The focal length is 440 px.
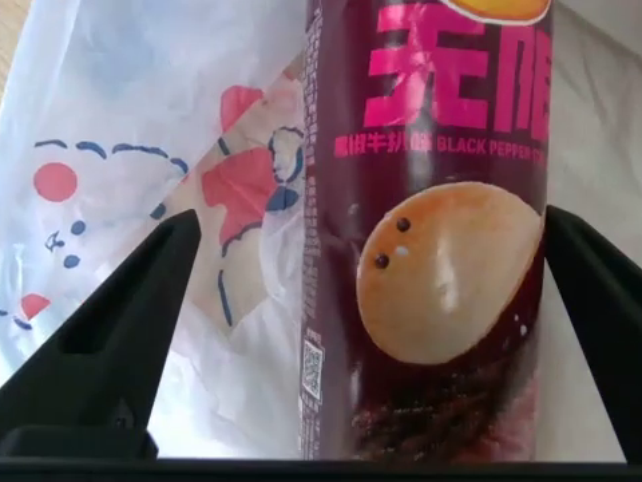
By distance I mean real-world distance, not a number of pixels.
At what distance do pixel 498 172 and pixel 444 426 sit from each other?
5.4cm

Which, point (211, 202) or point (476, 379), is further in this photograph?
point (211, 202)

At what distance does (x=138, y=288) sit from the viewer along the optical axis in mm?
92

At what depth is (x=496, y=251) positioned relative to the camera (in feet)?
0.291

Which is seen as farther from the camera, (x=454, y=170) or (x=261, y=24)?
(x=261, y=24)

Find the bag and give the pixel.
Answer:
[113,135]

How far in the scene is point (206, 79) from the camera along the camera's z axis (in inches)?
5.92

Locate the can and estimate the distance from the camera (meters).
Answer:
(435, 268), 0.088 meters

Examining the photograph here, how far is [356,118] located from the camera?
3.59 inches

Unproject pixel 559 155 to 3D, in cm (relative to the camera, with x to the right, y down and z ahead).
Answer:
(7.8, -2.8, 13.9)

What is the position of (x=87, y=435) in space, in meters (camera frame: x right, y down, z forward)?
(-0.032, 0.027, 0.061)

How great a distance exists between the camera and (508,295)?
90 mm

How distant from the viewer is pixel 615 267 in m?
0.092

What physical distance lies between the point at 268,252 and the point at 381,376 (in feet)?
0.234

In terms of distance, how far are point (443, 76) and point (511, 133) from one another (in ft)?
0.061

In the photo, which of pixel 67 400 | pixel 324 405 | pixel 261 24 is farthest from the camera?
pixel 261 24

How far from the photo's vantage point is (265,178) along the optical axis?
153 mm

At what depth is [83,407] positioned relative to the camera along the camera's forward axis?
0.222 feet

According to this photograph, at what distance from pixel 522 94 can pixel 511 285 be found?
0.040 m
